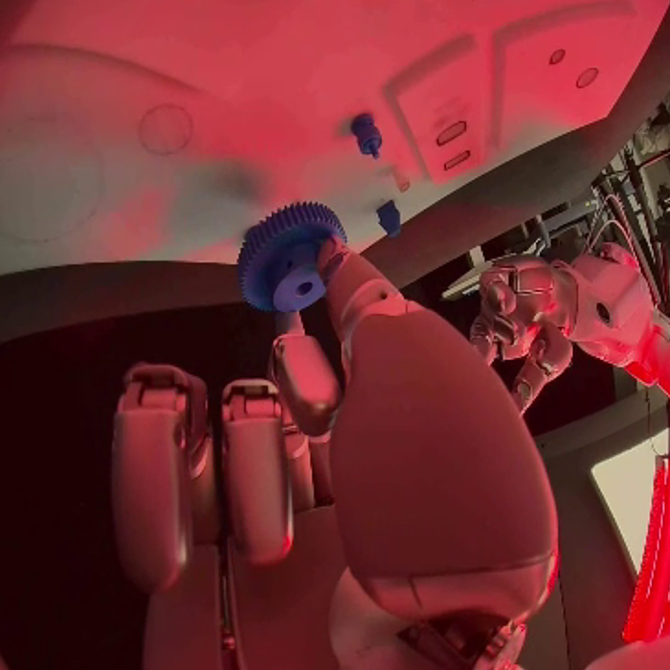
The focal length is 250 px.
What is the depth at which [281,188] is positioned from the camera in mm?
150

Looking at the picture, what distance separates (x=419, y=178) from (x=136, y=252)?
0.22 m

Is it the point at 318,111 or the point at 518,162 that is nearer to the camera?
the point at 318,111

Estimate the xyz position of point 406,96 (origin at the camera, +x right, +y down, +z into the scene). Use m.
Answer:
(0.035, -0.101, 0.105)

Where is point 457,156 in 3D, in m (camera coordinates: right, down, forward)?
(0.098, -0.119, 0.169)

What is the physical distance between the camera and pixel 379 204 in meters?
0.22

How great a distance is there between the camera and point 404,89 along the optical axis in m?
0.10

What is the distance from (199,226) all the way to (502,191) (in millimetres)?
357

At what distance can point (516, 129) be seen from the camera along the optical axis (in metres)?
0.14

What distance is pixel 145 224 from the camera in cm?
11.6

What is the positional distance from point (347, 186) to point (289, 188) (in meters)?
0.05

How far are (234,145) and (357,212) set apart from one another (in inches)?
5.18

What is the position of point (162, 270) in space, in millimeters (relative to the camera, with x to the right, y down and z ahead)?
(-135, -42, 167)

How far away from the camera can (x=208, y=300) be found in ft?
0.83

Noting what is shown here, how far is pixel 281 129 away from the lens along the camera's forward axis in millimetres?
109

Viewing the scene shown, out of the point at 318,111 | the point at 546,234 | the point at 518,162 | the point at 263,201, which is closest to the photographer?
the point at 318,111

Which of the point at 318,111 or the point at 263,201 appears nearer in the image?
the point at 318,111

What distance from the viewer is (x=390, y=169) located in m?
0.17

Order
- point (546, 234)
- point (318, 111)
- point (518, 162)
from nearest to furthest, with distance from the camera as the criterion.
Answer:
point (318, 111) < point (518, 162) < point (546, 234)

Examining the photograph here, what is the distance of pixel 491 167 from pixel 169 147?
0.880ft

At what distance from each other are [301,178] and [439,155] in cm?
10.5

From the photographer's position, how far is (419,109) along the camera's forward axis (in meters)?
0.12

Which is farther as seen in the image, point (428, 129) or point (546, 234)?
point (546, 234)
